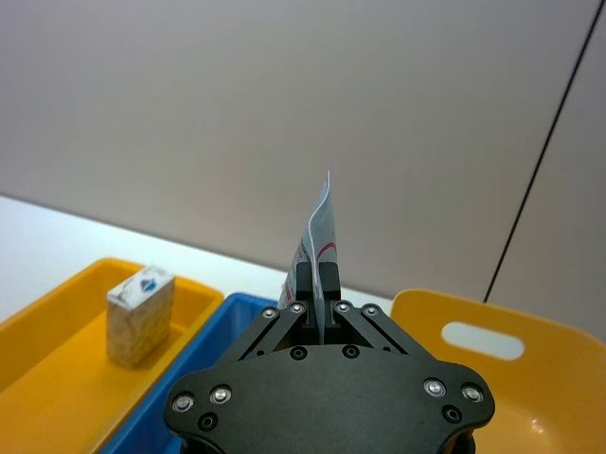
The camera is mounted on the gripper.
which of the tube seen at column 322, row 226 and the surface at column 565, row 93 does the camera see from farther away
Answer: surface at column 565, row 93
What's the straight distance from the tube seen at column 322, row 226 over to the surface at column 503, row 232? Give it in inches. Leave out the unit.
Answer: 15.3
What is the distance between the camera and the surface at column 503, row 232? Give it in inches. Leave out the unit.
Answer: 18.5
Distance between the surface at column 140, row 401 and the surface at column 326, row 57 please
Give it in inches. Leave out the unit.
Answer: 15.7
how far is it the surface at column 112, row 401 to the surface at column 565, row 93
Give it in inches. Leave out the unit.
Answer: 21.6
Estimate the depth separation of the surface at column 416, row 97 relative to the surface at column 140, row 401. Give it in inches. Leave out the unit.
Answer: 6.1
